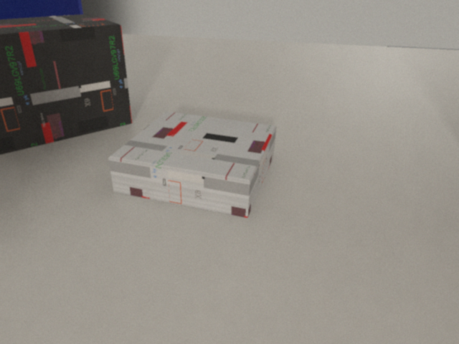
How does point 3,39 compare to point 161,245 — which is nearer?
point 161,245

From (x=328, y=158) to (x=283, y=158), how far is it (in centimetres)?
3.3

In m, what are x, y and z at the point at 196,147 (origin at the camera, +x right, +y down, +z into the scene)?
(-0.020, -0.014, 0.226)

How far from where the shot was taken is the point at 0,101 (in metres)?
0.25

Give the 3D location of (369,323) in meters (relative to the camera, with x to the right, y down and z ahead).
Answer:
(0.056, 0.060, 0.150)

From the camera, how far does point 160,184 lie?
0.699ft

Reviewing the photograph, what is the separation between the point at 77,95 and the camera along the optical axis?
280 mm

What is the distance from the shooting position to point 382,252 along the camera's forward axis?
0.610 feet

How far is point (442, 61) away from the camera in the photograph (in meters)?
0.54

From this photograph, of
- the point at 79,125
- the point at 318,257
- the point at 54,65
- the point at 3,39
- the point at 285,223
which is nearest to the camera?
the point at 318,257

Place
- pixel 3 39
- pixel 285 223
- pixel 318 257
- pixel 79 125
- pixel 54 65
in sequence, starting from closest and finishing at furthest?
pixel 318 257, pixel 285 223, pixel 3 39, pixel 54 65, pixel 79 125

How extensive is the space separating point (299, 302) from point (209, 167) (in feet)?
0.28

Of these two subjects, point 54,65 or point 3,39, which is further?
point 54,65

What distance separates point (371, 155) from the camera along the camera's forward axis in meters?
0.28

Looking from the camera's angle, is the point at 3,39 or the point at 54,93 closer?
the point at 3,39

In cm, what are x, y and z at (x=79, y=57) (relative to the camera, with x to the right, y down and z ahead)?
(-10.7, -8.2, 27.0)

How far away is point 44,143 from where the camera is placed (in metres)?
0.28

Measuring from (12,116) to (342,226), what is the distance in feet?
0.75

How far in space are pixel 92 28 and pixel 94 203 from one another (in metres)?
0.13

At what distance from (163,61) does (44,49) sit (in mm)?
259

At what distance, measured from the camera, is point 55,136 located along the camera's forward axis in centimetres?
28.3

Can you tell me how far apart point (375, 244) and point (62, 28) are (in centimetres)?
24.2

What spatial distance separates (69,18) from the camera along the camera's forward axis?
0.30 meters
